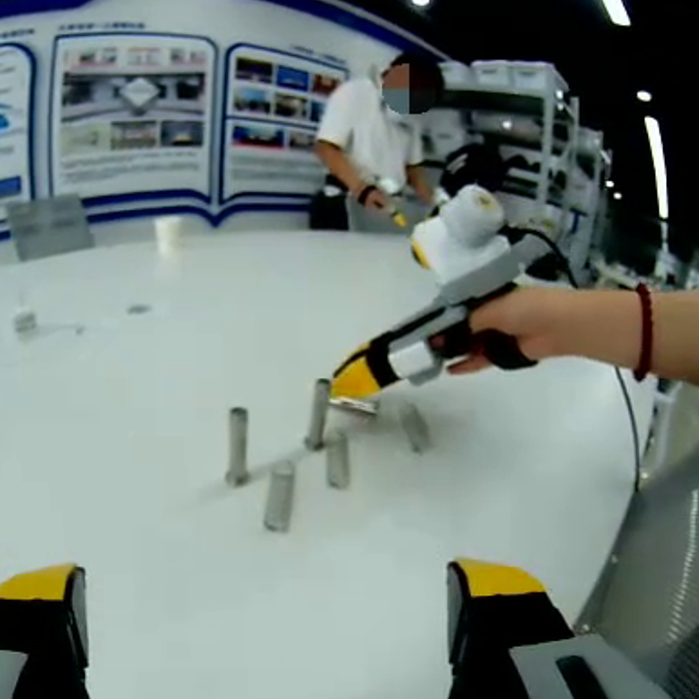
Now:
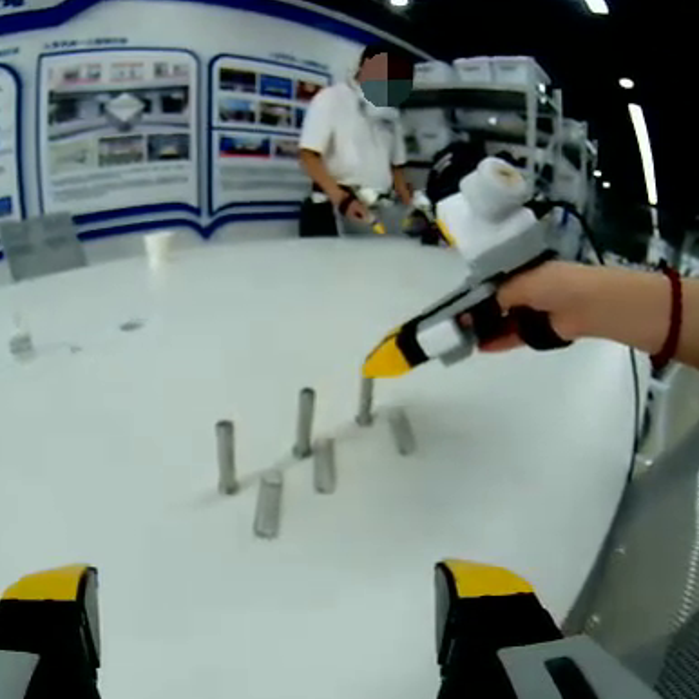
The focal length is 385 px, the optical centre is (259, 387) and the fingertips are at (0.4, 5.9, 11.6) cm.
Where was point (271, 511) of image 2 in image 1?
[281, 504]
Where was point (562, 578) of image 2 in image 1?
[569, 582]
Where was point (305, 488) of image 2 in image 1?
[317, 481]
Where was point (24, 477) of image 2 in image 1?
[21, 462]
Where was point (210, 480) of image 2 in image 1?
[219, 470]
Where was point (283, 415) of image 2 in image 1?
[296, 405]
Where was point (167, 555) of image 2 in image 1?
[170, 547]
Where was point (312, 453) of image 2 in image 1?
[325, 446]
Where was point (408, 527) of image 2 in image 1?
[420, 527]
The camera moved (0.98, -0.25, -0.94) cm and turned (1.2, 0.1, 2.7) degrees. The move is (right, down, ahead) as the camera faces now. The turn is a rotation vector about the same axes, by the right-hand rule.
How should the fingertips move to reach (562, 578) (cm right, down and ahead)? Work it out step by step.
In image 1: (569, 582)
Lens distortion: too large to triangulate
Depth by eye: about 17.6 cm
Right of the camera: about 20.6 cm
Down from the camera: about 13.0 cm
Offset = (right, down, depth) - fingertips = (20.6, 13.0, 17.6) - (0.4, 5.9, 11.6) = (20.2, 7.1, 6.0) cm
Between the fingers? no
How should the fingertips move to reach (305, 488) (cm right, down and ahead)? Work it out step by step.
In image 1: (317, 481)
Lens distortion: small
With the camera's turn undone = (317, 481) rotated by (-1.2, -0.1, -2.7) degrees = (321, 487)
Parallax in x = 321 - 305 = 16 px
Pixels from centre = 321 - 259 = 62 px
Depth = (focal length * move right - pixels from centre * move ahead) / parallax = (385 * 0.98 - 62 * (-0.94)) / 16 = (377.3 - (-58.28)) / 16 = 435.58 / 16 = 27.2 cm
Right of the camera: about 3.3 cm
Down from the camera: about 7.3 cm
Offset = (right, down, depth) - fingertips = (3.3, 7.3, 27.2) - (0.4, 5.9, 11.6) = (2.9, 1.4, 15.6) cm
Between the fingers? no
